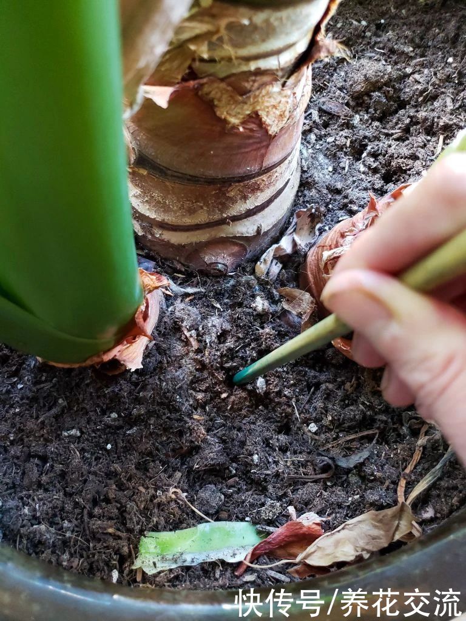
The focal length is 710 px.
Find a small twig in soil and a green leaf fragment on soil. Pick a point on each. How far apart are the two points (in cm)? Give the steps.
Small twig in soil: pixel (412, 464), depth ~ 22.6 cm
Green leaf fragment on soil: pixel (196, 545), depth ~ 21.4 cm
Offset in the image plane ~ 7.2 cm
Depth offset = 22.6 - 21.4 = 1.2 cm
Distance = sqrt(offset in the image plane**2 + depth offset**2) = sqrt(7.2**2 + 1.2**2) = 7.3 cm
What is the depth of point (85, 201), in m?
0.149
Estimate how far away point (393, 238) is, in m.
0.150
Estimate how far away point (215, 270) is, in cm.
25.4
